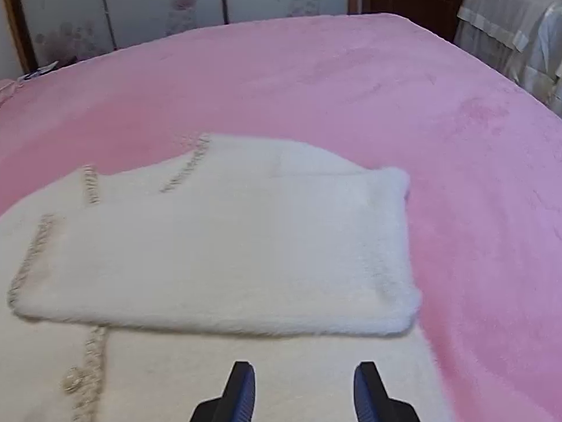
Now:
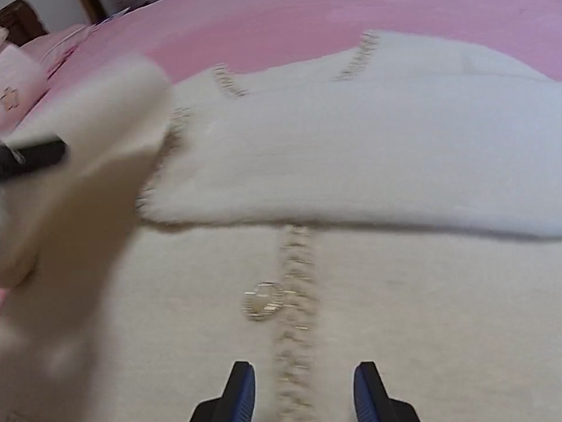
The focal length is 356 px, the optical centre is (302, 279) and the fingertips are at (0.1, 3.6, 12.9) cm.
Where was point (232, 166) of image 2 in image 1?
[70, 273]
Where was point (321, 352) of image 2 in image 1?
[99, 418]
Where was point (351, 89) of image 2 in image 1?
[169, 201]
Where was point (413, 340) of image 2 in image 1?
[155, 415]
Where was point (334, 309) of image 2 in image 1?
[111, 388]
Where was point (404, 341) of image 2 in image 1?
[150, 415]
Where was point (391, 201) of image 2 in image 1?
[160, 309]
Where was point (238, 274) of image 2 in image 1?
[62, 360]
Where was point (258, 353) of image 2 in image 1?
[64, 415]
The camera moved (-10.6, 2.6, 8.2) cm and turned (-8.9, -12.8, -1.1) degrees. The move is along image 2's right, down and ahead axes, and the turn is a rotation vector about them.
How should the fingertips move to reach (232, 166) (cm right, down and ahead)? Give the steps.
In image 1: (70, 273)
Lens distortion: too large to triangulate
Depth by eye: about 25.8 cm
Right of the camera: about -5.4 cm
Down from the camera: about -8.6 cm
From the fingertips = (right, down, depth) - fingertips = (-5.4, -8.6, 25.8) - (0.1, 3.6, 12.9) = (-5.5, -12.2, 12.9) cm
Between the fingers? no
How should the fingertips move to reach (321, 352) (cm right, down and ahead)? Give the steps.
In image 1: (99, 418)
Lens distortion: too large to triangulate
Depth by eye: about 17.2 cm
Right of the camera = (x - centre x) * depth / focal length = (321 - 302) * 17.2 / 356 = 0.9 cm
Down from the camera = (y - centre y) * depth / focal length = (352 - 279) * 17.2 / 356 = 3.5 cm
From the fingertips = (right, down, depth) - fingertips = (0.9, 3.5, 17.2) - (0.1, 3.6, 12.9) = (0.8, -0.1, 4.3) cm
Between the fingers? no
